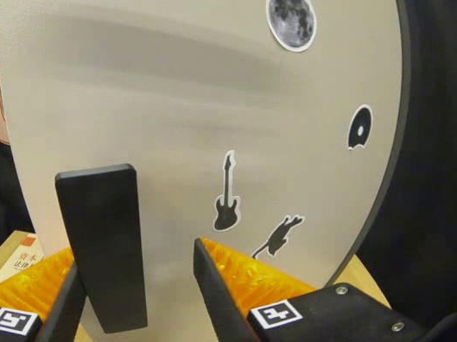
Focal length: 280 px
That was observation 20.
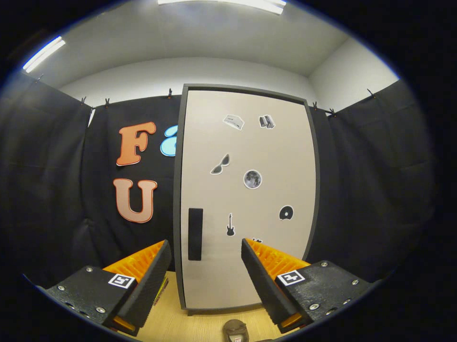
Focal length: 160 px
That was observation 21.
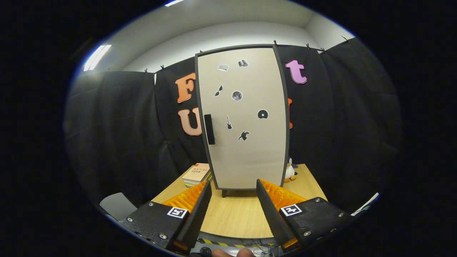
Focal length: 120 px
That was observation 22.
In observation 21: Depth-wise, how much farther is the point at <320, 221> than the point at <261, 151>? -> My estimate is 22.3 inches.
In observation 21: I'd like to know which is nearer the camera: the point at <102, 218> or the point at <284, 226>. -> The point at <284, 226>, it seems.
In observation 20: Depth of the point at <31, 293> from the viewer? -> It's 3.3 inches away.
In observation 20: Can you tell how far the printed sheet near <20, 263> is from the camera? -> Depth: 19.8 inches.
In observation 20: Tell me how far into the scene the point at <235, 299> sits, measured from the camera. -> Depth: 4.1 inches.
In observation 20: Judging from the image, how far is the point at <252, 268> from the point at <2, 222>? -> roughly 38.8 inches
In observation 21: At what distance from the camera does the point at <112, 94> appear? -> Roughly 40.9 inches.
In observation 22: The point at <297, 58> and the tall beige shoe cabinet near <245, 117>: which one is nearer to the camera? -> The tall beige shoe cabinet near <245, 117>, by the look of it.
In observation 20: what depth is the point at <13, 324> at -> I'd say 2.2 inches.
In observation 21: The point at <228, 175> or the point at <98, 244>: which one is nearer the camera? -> The point at <228, 175> is closer to the camera.
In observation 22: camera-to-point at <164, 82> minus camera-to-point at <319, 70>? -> 11.8 inches.
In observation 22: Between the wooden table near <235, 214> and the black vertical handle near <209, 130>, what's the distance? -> About 20.6 inches, straight-line.
